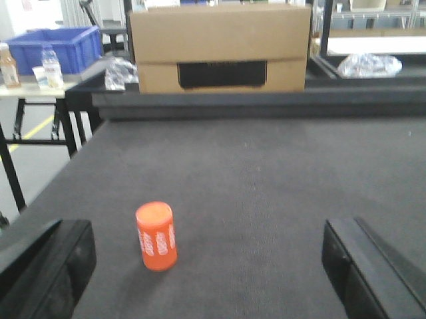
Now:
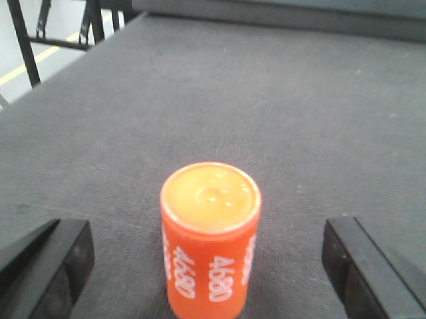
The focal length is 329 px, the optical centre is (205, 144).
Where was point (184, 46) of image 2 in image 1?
[139, 141]
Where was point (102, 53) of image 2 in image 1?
[86, 154]
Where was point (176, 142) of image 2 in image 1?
[140, 201]
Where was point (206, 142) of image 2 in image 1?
[157, 198]
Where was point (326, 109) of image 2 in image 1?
[224, 170]
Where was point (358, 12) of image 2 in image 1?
[248, 104]
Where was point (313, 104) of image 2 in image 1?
[217, 168]
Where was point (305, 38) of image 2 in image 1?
[216, 125]
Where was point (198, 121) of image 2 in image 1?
[151, 188]
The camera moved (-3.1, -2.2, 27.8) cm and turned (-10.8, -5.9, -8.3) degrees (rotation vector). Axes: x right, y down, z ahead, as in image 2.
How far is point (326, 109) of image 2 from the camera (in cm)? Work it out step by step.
Match in image 1: (224, 170)
Lens distortion: small
Corrected for the turn = (224, 170) rotated by (10.8, 5.9, 8.3) degrees = (259, 113)
Parallax in x = 259 − 326 = -67 px
Pixels from centre = 259 − 205 = 54 px
Depth = (focal length × move right − pixels from centre × move ahead) / parallax = (329 × (-3.1) − 54 × 27.8) / (-67) = (-1019.9 − 1501.2) / (-67) = -2521.1 / (-67) = 37.6 cm
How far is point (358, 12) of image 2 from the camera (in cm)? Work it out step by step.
Match in image 1: (248, 104)
Lens distortion: small
Corrected for the turn = (248, 104) rotated by (10.8, 5.9, 8.3) degrees = (296, 47)
Parallax in x = 296 − 358 = -62 px
Pixels from centre = 296 − 205 = 91 px
Depth = (focal length × move right − pixels from centre × move ahead) / parallax = (329 × (-3.1) − 91 × 27.8) / (-62) = (-1019.9 − 2529.8) / (-62) = -3549.7 / (-62) = 57.3 cm
